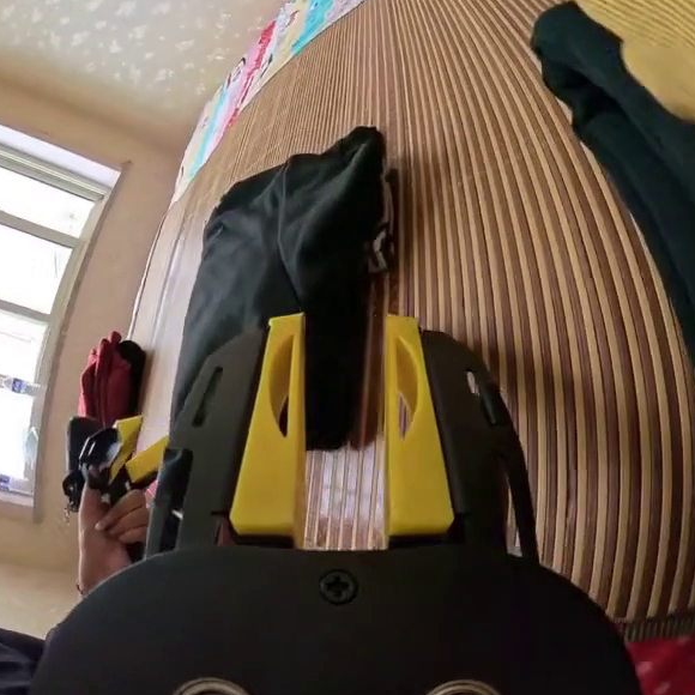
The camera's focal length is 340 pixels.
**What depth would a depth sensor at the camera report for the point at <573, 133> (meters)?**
It's 0.150 metres away.

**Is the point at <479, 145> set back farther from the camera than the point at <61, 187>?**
nope

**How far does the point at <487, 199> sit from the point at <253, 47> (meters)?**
Straight line: 1.599 metres.

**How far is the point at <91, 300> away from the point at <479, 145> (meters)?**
My estimate is 1.834 metres.

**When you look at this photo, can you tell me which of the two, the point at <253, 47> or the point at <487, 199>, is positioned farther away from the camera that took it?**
The more distant is the point at <253, 47>.

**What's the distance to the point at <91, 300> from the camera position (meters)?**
Somewhere near 1.398 metres.

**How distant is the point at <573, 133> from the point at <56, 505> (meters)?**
Straight line: 2.063 metres.

